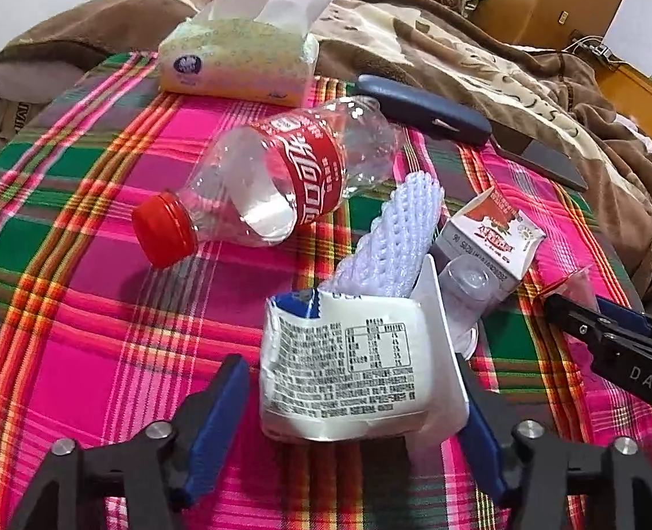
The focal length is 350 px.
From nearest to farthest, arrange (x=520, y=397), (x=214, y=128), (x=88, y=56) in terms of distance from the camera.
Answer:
1. (x=520, y=397)
2. (x=214, y=128)
3. (x=88, y=56)

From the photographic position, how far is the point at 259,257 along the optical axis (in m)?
0.175

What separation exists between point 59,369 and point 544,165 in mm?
454

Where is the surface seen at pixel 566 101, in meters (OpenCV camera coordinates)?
(0.885, -0.616, 0.990)

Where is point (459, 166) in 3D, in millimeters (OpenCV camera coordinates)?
(118, -88, 290)

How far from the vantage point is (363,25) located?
81.3cm

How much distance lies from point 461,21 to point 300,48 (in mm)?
1357

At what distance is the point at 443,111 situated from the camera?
1.006 feet

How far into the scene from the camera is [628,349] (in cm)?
10.6

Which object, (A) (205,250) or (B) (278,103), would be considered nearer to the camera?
(A) (205,250)

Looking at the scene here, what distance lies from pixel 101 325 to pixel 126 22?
0.499m

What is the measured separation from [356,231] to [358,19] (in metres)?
0.946

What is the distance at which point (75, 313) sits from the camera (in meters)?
0.129

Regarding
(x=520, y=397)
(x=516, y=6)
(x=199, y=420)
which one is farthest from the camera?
(x=516, y=6)

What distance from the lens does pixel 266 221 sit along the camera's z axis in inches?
5.94

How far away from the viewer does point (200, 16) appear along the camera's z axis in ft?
0.790

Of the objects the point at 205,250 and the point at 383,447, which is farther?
the point at 205,250

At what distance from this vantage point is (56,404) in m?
0.102

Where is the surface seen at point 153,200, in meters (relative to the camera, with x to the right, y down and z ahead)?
(-0.069, -0.026, 0.128)

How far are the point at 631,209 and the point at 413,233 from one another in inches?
31.39

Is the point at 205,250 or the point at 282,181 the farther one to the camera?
the point at 205,250

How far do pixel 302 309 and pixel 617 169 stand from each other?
1.046 metres

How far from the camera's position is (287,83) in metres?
0.262
